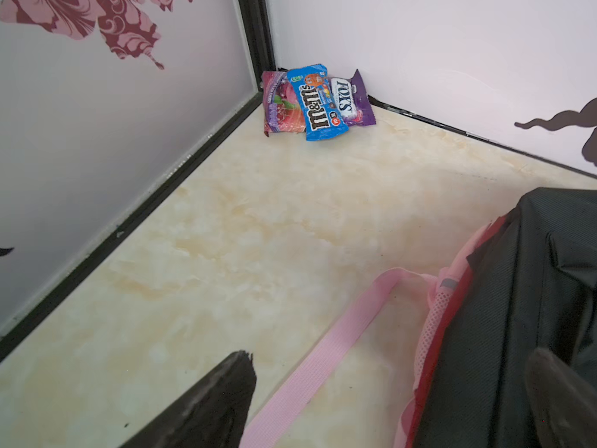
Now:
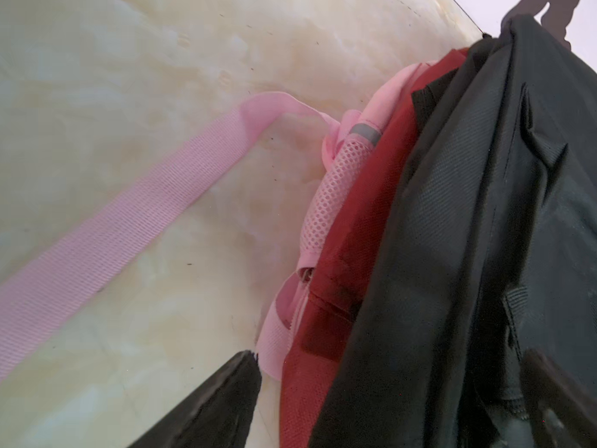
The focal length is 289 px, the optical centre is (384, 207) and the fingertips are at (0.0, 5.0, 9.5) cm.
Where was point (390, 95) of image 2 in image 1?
[466, 252]
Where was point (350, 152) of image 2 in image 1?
[440, 300]
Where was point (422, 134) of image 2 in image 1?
[471, 285]
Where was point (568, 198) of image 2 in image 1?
out of view
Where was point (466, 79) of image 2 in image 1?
[496, 242]
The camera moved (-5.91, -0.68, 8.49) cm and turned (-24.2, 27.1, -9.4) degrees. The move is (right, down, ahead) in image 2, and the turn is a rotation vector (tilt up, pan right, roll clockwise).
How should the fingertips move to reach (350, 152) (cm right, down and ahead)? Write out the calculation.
In image 1: (440, 300)
Lens distortion: small
Corrected for the turn = (440, 300) rotated by (24.2, -27.1, 9.4) degrees = (294, 170)
Parallax in x = 294 - 350 = -56 px
Pixels from centre = 294 - 384 = -90 px
Depth = (focal length · move right - pixels from centre · move ahead) / parallax = (289 · (-5.91) - (-90) · 8.49) / (-56) = (-1707.99 - (-764.1)) / (-56) = -943.89 / (-56) = 16.9 cm
Right of the camera ≈ -2.0 cm
Down from the camera ≈ -3.0 cm
Offset = (right, down, depth) - fingertips = (-2.0, -3.0, 16.9) - (0.0, 5.0, 9.5) = (-2.0, -8.0, 7.4) cm
Is that point where the fingertips would close? no
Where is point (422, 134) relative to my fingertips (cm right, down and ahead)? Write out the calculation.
In image 1: (471, 285)
Lens distortion: small
Corrected for the turn = (471, 285) rotated by (24.2, -27.1, 9.4) degrees = (326, 160)
Parallax in x = 326 - 422 = -96 px
Pixels from centre = 326 - 384 = -58 px
Depth = (focal length · move right - pixels from centre · move ahead) / parallax = (289 · (-5.91) - (-58) · 8.49) / (-96) = (-1707.99 - (-492.42)) / (-96) = -1215.57 / (-96) = 12.7 cm
Right of the camera ≈ 1.6 cm
Down from the camera ≈ -3.0 cm
Offset = (right, down, depth) - fingertips = (1.6, -3.0, 12.7) - (0.0, 5.0, 9.5) = (1.6, -8.0, 3.2) cm
Is that point where the fingertips would close? no
